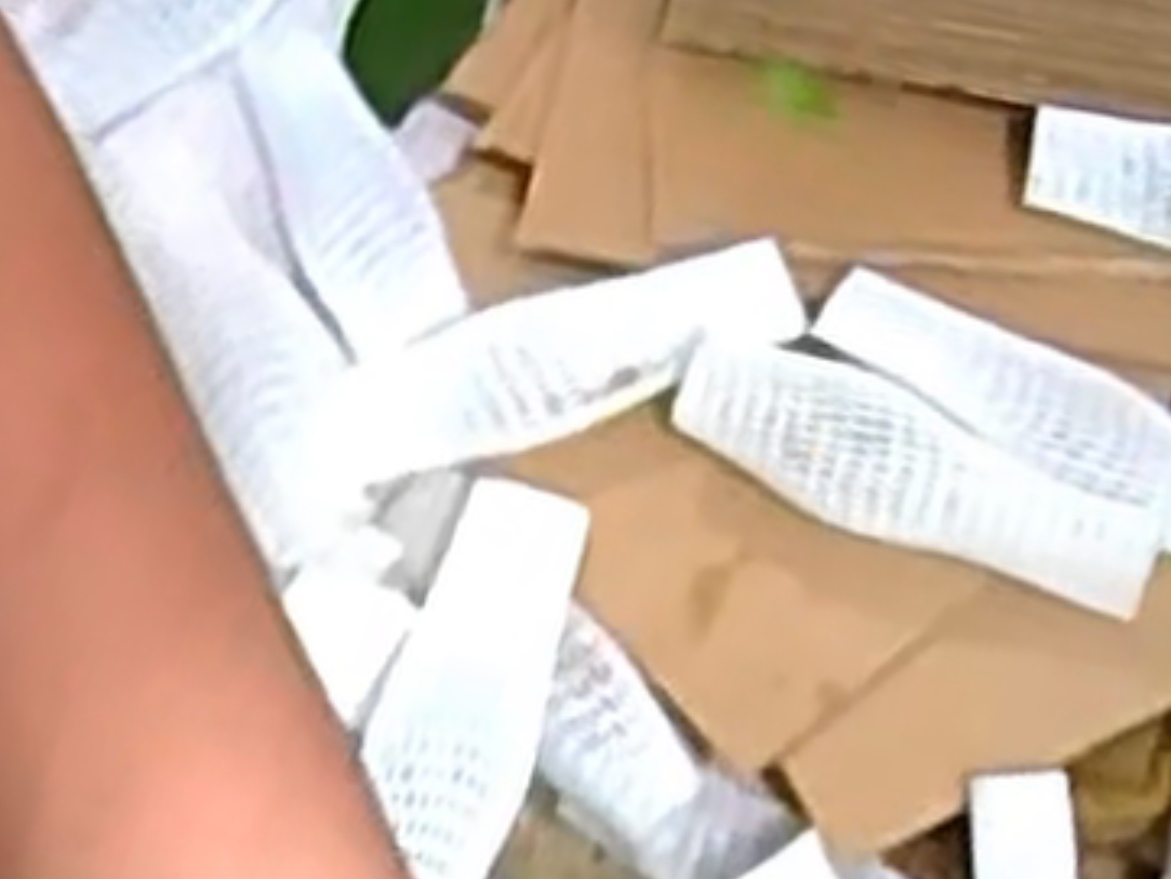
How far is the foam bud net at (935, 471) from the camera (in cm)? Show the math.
Edge pixels: (678, 380), (1151, 571)
Real span ≈ 9.1 cm
Apparent span = sqrt((1151 - 678)^2 + (571 - 380)^2) = 510 px
Focal length ≈ 2510 px
Depth = focal length * real span / apparent span = 2510 * 9.1 / 510 = 44.8 cm
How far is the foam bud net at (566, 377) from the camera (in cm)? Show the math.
Edge pixels: (323, 443), (795, 284)
Real span ≈ 9.2 cm
Apparent span = sqrt((795 - 323)^2 + (443 - 284)^2) = 498 px
Depth = focal length * real span / apparent span = 2510 * 9.2 / 498 = 46.4 cm
